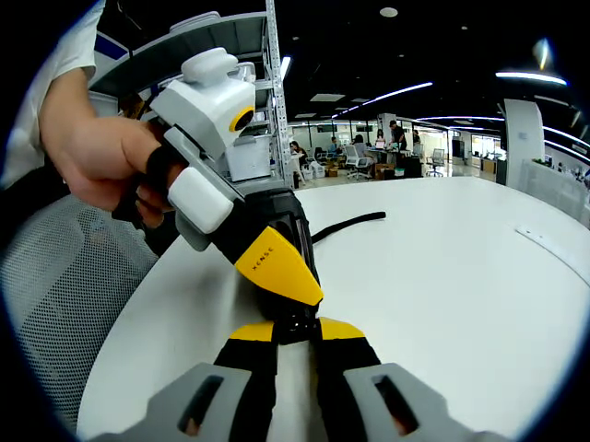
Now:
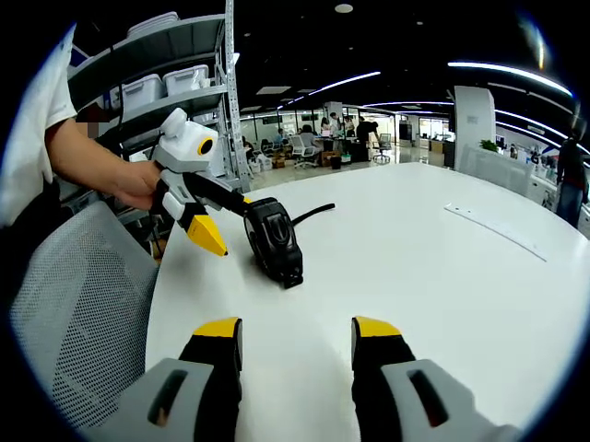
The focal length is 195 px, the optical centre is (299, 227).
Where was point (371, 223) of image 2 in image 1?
[430, 242]
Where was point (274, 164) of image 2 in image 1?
[327, 172]
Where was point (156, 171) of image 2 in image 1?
moved
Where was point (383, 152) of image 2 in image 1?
[436, 168]
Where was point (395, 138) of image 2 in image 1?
[448, 155]
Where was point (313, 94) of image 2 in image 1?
[368, 104]
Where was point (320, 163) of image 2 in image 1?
[373, 175]
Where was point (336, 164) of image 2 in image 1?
[389, 177]
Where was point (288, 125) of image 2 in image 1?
[342, 135]
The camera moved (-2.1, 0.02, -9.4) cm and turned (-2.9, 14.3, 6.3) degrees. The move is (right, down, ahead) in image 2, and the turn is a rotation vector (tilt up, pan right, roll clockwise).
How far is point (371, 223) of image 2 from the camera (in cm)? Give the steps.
Same point in image 1: (430, 242)
Lens distortion: too large to triangulate
Depth by eye ~ 33.1 cm
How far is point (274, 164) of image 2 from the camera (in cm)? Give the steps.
Same point in image 1: (327, 172)
Lens distortion: small
Corrected for the turn = (327, 172) rotated by (2.9, -14.3, -6.3) degrees = (271, 161)
Disparity in x = 271 - 274 = -3 px, too small to triangulate
Depth by eye ~ 512.9 cm
